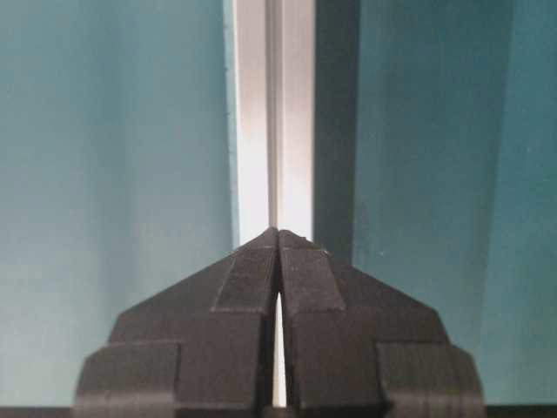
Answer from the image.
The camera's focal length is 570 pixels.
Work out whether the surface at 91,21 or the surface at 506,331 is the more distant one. The surface at 506,331.
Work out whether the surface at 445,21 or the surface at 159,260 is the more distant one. The surface at 159,260.
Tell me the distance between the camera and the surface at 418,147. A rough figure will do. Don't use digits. Two hundred seventy-one millimetres.
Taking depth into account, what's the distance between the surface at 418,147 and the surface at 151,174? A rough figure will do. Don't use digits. One hundred thirty-one millimetres.
